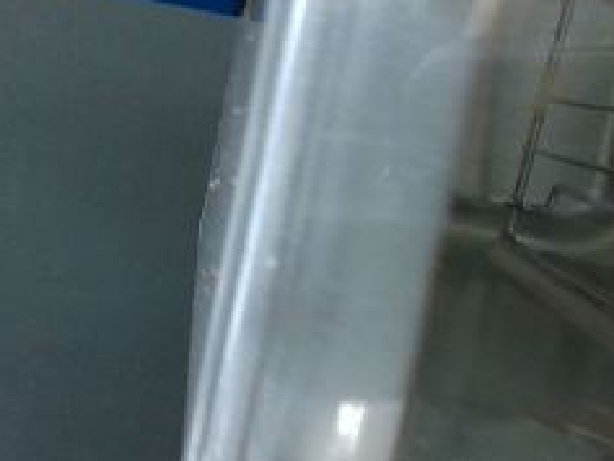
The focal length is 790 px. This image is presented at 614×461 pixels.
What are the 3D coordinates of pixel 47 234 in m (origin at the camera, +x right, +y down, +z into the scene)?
(-0.167, 0.002, 0.516)

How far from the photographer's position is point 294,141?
0.307 ft

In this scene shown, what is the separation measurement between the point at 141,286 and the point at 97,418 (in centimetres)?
10.6

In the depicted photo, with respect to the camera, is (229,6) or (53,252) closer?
(229,6)

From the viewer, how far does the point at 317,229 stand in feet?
0.307

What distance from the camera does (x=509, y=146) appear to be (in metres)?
0.298

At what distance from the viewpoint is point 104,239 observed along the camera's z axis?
52.2cm

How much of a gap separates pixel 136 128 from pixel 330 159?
425mm

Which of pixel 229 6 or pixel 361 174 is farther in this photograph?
pixel 229 6

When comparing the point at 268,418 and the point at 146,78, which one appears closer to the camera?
the point at 268,418

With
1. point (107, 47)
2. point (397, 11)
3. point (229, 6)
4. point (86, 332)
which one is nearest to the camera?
point (397, 11)

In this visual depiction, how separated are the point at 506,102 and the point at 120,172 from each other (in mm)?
288

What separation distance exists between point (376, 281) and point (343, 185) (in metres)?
0.012

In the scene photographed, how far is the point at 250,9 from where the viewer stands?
149 millimetres

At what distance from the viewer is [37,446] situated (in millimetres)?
571

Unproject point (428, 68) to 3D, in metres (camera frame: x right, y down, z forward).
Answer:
(0.014, -0.018, 0.089)

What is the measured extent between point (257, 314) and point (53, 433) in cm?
52.0

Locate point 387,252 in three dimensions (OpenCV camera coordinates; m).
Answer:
(0.009, 0.003, 0.093)

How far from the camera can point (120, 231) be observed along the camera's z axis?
52.2 centimetres

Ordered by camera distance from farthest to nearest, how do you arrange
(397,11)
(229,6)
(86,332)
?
(86,332) → (229,6) → (397,11)

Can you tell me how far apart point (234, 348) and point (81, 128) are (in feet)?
1.392

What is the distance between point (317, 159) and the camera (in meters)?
0.093

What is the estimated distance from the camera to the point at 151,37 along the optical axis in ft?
1.586
